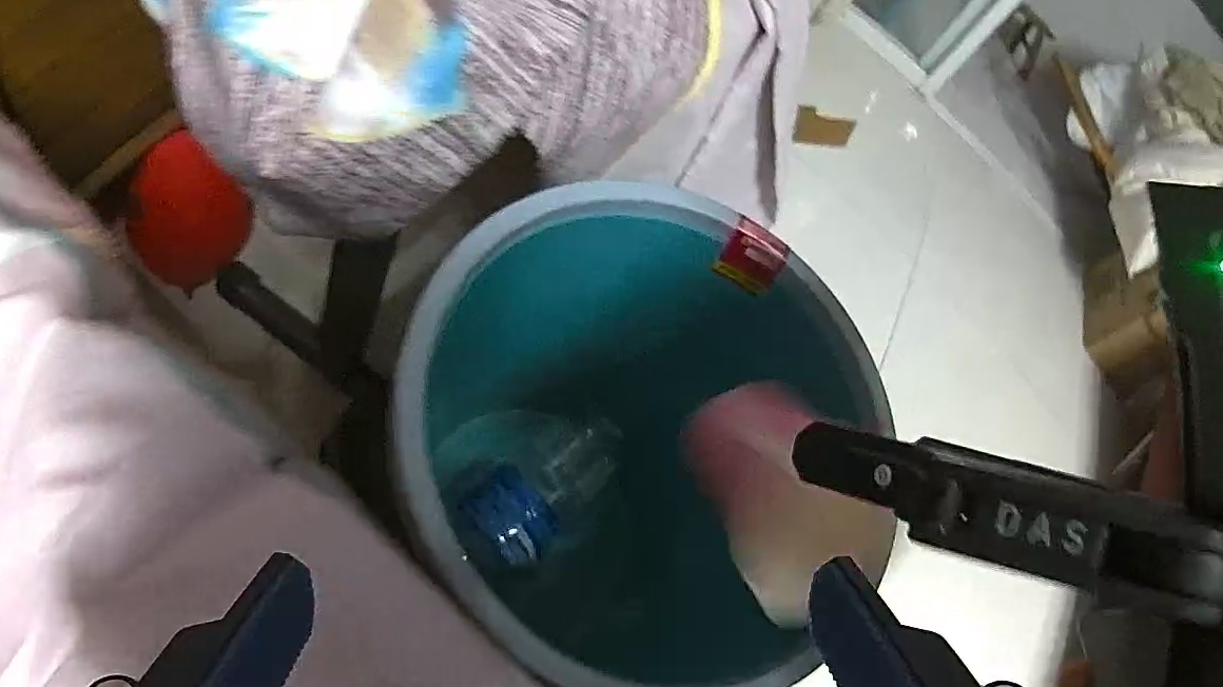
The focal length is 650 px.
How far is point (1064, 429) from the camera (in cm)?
100.9
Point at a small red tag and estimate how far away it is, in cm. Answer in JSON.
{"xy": [751, 254], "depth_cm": 31.3}
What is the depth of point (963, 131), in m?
1.314
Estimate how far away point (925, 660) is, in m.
0.075
